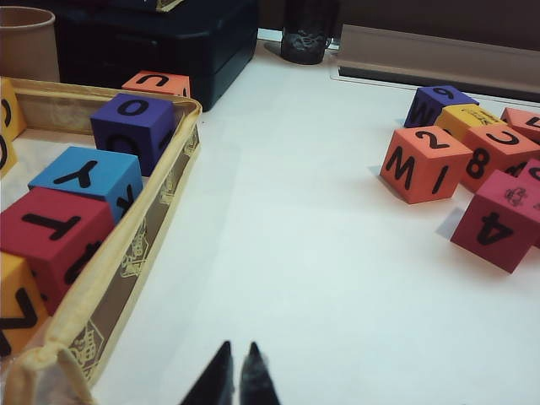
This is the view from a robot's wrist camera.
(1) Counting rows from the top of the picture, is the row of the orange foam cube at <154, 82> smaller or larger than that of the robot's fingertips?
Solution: smaller
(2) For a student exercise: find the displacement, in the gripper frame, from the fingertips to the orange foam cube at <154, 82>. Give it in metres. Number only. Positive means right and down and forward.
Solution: [-0.114, 0.000, 0.323]
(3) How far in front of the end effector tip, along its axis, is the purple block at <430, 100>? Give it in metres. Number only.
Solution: 0.377
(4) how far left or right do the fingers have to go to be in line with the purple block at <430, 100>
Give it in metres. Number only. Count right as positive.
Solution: 0.180
